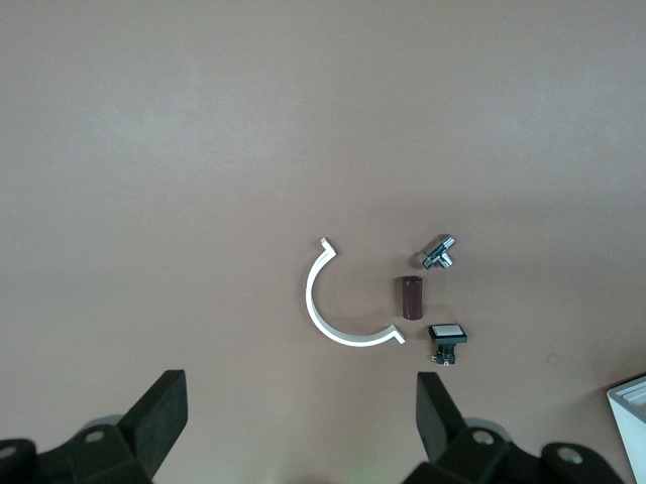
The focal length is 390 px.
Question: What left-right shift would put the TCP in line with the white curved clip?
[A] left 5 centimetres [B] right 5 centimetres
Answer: [B]

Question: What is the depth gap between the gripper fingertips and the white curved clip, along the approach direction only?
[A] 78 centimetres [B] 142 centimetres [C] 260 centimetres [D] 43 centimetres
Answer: [D]

